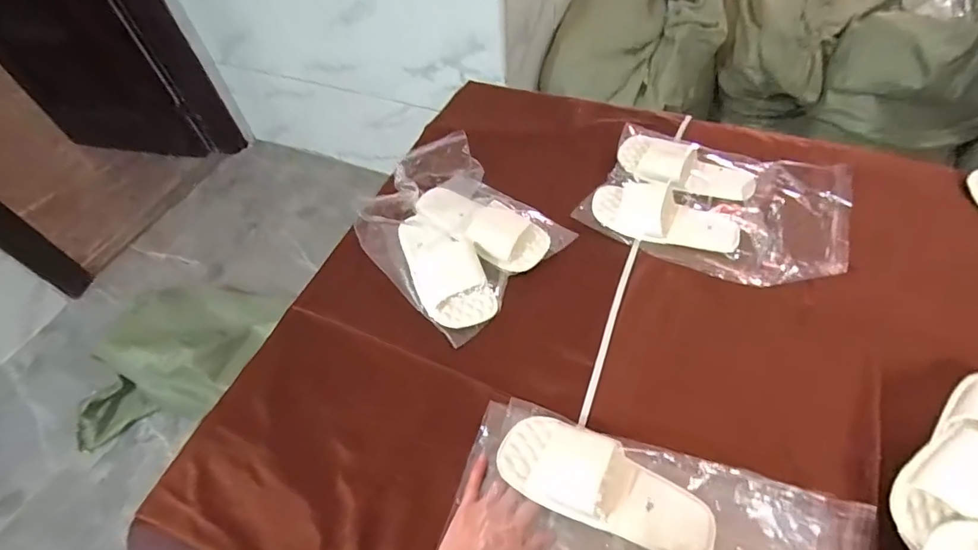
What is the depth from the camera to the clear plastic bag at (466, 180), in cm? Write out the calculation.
Opposite edges: (362, 202), (484, 326)
Actual span across the view: about 26.5 cm
Apparent span = sqrt((484 - 362)^2 + (326 - 202)^2) = 174 px
Focal length: about 470 px
Depth = focal length * actual span / apparent span = 470 * 26.5 / 174 = 71.6 cm
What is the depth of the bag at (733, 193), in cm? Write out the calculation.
Opposite edges: (571, 212), (847, 266)
Actual span across the view: about 45.3 cm
Apparent span = sqrt((847 - 571)^2 + (266 - 212)^2) = 281 px
Depth = focal length * actual span / apparent span = 470 * 45.3 / 281 = 75.8 cm
